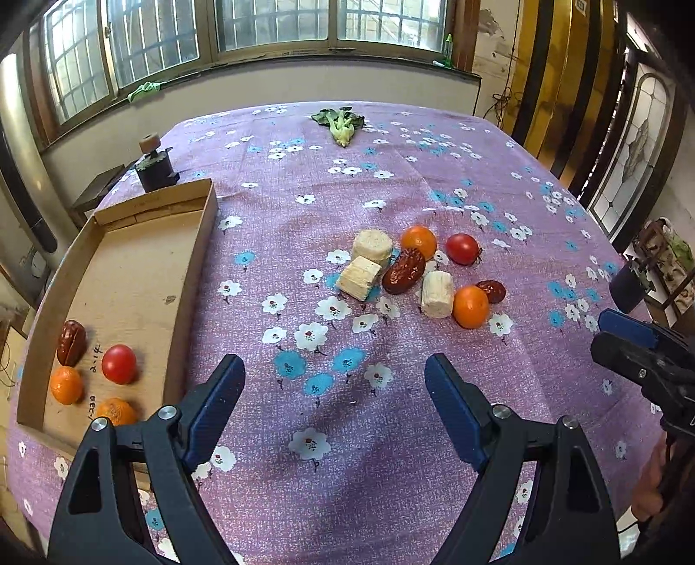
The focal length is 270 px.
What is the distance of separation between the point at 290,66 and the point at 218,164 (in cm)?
98.4

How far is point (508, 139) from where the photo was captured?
50.8 centimetres

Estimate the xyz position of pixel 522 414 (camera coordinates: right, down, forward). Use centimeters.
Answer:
(14.6, 10.0, 15.2)

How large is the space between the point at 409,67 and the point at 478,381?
139.4 centimetres

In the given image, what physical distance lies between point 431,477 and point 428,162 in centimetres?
41.0

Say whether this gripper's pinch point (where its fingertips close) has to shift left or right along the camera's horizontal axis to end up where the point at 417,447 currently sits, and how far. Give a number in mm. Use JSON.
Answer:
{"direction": "right", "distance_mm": 54}

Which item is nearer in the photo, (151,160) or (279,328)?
(279,328)

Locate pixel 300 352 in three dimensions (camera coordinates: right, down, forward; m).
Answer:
(-0.024, 0.048, 0.187)

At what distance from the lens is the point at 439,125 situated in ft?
1.671

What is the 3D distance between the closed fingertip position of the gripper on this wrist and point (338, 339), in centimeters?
6.5

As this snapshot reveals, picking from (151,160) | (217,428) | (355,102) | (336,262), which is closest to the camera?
(217,428)

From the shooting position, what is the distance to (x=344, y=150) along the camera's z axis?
0.389 m

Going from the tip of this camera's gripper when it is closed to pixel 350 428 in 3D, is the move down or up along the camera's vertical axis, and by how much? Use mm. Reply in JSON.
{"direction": "down", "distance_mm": 58}

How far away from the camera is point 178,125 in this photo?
0.546 metres

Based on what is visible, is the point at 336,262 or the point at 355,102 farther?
the point at 355,102

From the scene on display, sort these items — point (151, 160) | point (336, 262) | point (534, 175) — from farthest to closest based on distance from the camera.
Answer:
1. point (534, 175)
2. point (151, 160)
3. point (336, 262)

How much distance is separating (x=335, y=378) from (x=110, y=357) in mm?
174

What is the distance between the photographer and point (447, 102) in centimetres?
108.2

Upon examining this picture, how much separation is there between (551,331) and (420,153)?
34.2 centimetres

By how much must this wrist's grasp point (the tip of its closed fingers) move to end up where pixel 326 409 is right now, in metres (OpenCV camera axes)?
(-0.005, 0.047, 0.032)

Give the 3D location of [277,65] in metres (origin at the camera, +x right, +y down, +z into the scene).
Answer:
(-0.261, -1.010, 0.908)

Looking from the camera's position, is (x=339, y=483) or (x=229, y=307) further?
(x=229, y=307)

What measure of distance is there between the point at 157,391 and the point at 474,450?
20.5 centimetres

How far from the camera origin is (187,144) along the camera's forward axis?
0.442 m

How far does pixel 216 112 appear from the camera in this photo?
40.82 inches

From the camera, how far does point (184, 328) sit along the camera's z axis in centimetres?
17.9

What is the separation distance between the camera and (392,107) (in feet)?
1.885
